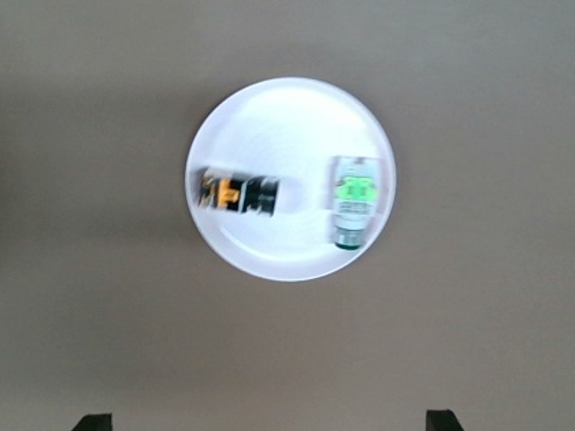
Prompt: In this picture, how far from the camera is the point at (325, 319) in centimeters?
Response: 52.5 centimetres

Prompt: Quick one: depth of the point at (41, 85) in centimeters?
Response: 46.5 centimetres

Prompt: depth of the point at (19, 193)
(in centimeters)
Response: 49.2 centimetres

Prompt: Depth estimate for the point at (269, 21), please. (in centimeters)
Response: 44.8 centimetres

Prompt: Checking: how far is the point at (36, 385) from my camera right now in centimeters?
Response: 54.7 centimetres

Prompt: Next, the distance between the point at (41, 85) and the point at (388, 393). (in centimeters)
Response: 44.4 centimetres

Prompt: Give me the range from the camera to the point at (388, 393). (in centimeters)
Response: 54.8 centimetres

